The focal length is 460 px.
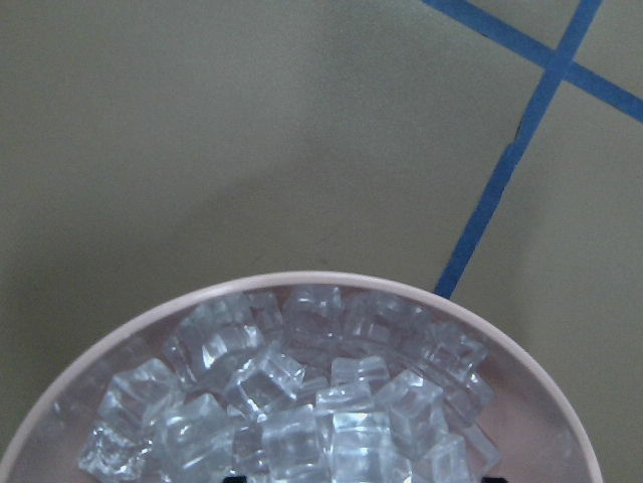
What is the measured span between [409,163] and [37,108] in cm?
17.9

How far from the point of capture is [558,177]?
23.8cm

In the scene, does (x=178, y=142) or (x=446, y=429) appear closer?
(x=446, y=429)

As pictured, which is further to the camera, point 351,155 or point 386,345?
point 351,155

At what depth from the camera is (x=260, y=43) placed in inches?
8.69

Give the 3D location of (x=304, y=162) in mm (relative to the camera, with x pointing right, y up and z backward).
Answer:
(-9, 38, -228)

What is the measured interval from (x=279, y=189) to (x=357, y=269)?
5.6 centimetres

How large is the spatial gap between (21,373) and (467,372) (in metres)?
0.21

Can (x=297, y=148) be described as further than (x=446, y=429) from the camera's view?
Yes

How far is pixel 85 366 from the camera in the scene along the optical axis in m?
0.13

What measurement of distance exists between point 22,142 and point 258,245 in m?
0.12

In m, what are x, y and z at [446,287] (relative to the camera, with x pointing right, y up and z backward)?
(0.064, -0.024, -0.241)

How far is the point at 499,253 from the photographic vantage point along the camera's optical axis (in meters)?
0.24

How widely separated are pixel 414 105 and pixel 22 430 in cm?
20.3

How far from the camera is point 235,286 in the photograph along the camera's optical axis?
0.14m

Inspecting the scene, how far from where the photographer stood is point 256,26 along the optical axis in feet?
0.72

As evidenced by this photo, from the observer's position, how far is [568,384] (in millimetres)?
252

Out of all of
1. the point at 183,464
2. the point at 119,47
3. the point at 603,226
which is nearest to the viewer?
the point at 183,464

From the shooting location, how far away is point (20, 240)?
0.734ft

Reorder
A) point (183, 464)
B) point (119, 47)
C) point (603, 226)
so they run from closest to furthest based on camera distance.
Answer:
point (183, 464) < point (119, 47) < point (603, 226)

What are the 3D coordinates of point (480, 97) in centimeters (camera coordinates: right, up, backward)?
(7.8, 7.1, -23.0)

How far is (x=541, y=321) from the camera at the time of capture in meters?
0.25

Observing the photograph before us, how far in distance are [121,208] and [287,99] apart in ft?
0.32
